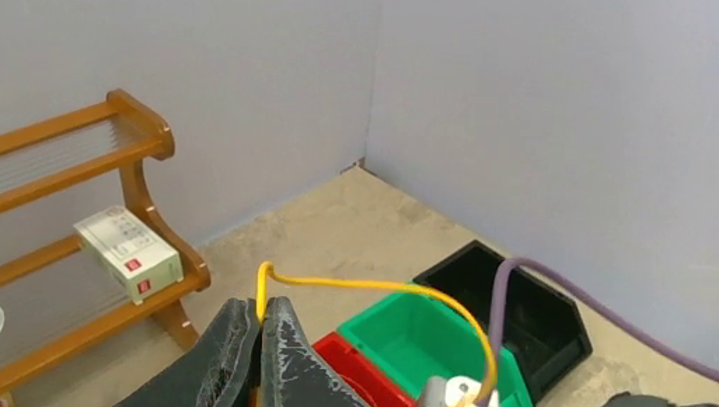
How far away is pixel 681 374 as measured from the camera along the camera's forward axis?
0.745m

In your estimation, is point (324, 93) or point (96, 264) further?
point (324, 93)

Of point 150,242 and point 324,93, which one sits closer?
point 150,242

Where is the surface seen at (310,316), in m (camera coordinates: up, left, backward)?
(-0.142, 0.064, -0.759)

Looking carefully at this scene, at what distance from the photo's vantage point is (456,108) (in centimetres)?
91.5

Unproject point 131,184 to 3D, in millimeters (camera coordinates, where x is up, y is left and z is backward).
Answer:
(20, 237, -601)

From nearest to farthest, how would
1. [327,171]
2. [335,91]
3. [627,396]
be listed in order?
1. [627,396]
2. [335,91]
3. [327,171]

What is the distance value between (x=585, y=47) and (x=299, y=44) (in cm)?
36.1

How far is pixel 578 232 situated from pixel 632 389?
223mm

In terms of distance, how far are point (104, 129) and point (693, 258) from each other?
27.24 inches

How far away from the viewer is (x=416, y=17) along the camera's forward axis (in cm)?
89.7

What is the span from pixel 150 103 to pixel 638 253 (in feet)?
2.101

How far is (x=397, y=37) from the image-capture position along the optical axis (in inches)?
36.77

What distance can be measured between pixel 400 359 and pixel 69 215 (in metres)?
0.412

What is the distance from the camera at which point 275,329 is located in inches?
4.54

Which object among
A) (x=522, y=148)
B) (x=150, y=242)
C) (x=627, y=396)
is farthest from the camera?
(x=522, y=148)

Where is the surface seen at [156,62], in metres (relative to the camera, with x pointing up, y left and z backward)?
(0.160, 0.231, -0.663)

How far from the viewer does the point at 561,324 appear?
2.389 feet

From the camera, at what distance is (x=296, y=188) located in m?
0.968

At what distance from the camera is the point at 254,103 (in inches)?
32.02

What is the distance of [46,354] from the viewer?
482 mm

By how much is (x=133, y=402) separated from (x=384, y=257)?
0.786m

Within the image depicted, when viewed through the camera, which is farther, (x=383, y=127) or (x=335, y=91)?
(x=383, y=127)
